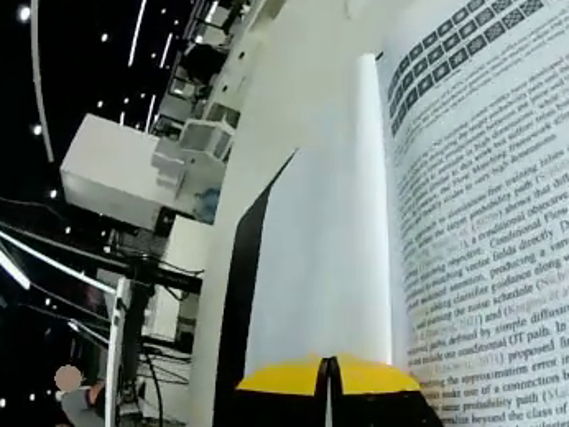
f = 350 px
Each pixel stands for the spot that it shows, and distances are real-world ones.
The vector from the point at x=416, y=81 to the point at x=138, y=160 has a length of 181.5 inches.
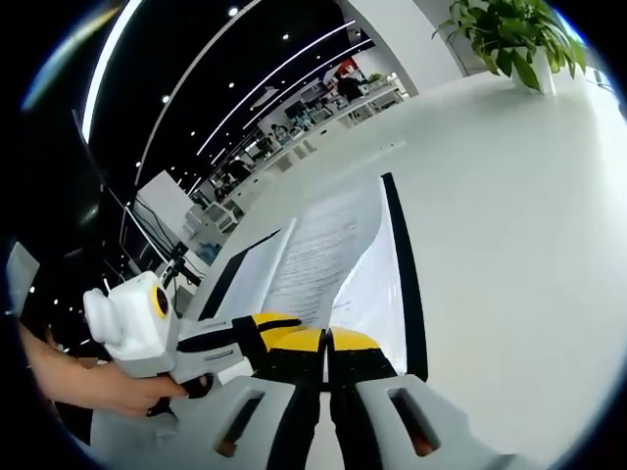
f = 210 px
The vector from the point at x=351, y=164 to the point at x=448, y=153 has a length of 10.5 inches.
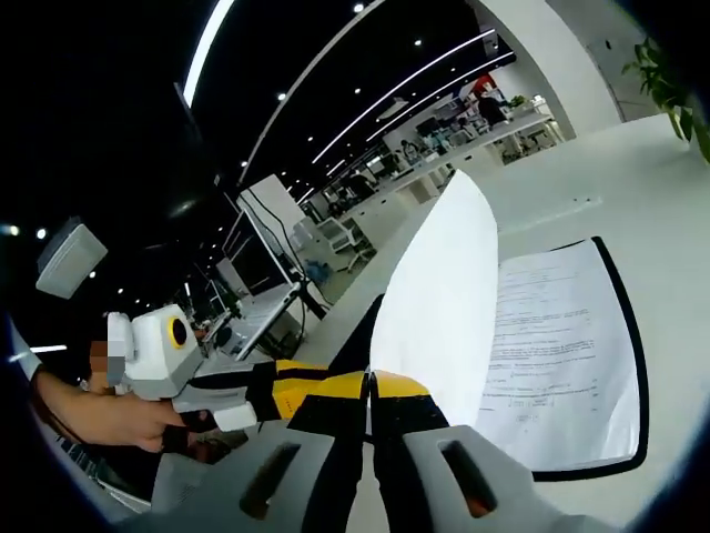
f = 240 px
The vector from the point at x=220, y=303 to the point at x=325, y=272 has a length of 109.5 inches.
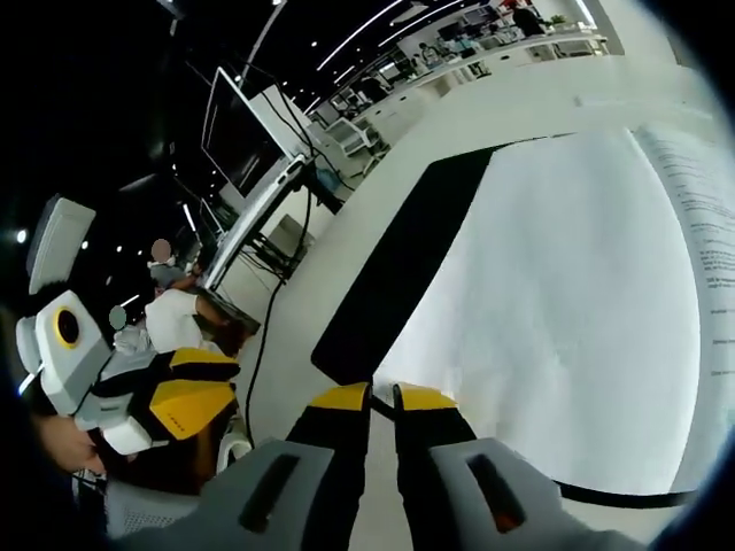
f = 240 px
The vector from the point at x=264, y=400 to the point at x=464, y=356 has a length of 9.1 inches.
